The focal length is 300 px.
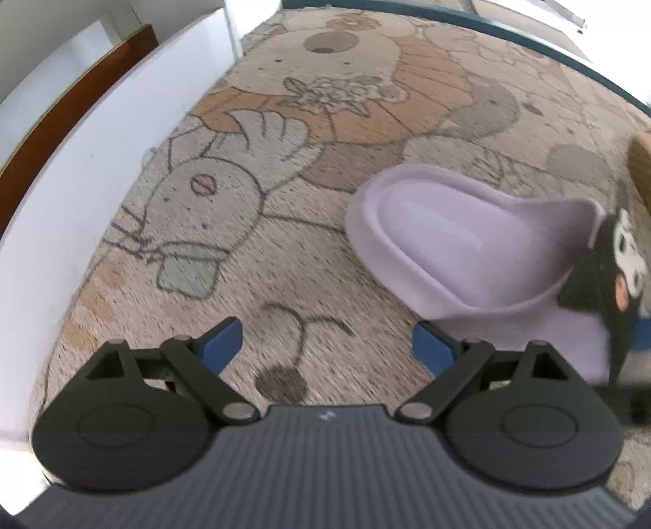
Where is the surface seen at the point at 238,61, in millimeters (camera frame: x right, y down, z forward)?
(-110, -240, 314)

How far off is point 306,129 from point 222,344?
18.8 cm

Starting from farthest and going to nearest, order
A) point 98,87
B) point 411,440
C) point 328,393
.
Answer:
1. point 98,87
2. point 328,393
3. point 411,440

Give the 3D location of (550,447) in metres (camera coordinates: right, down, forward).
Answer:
(0.046, 0.040, 0.040)

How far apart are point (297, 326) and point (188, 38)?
285 millimetres

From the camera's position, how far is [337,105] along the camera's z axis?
253 mm

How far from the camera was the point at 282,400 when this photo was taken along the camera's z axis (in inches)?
5.70

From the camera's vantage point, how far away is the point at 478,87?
10.68 inches

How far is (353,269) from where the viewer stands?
0.178 meters

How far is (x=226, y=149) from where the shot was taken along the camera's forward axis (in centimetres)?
23.2

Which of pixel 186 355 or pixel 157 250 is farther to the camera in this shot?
pixel 157 250

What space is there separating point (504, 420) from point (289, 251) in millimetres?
153

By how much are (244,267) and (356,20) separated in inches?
16.75

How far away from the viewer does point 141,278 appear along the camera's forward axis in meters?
0.180

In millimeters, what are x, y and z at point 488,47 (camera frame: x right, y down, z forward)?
(247, -315, 333)

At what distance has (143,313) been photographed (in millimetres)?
169

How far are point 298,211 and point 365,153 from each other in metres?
0.072

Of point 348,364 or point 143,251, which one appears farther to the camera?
point 143,251

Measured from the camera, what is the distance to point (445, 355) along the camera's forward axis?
0.346 feet

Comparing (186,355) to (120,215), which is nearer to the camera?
(186,355)

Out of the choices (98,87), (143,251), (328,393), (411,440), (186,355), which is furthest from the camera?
(98,87)

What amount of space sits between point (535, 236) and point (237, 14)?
1.468 ft

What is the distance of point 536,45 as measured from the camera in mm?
340
